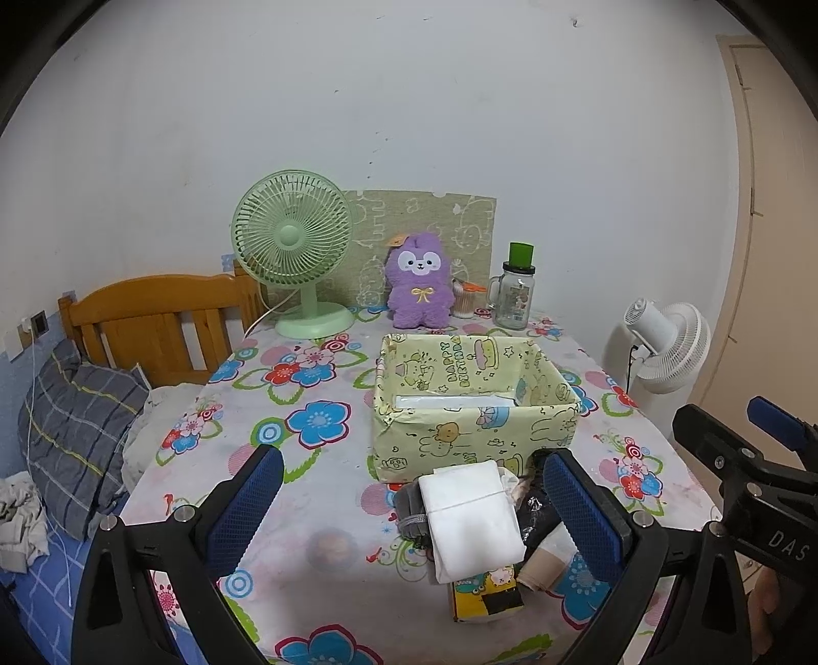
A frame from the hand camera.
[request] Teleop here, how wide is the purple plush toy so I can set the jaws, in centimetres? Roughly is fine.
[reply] 13
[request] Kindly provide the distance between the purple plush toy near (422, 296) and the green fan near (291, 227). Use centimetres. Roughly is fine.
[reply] 30
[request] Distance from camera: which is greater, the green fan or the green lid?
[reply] green lid
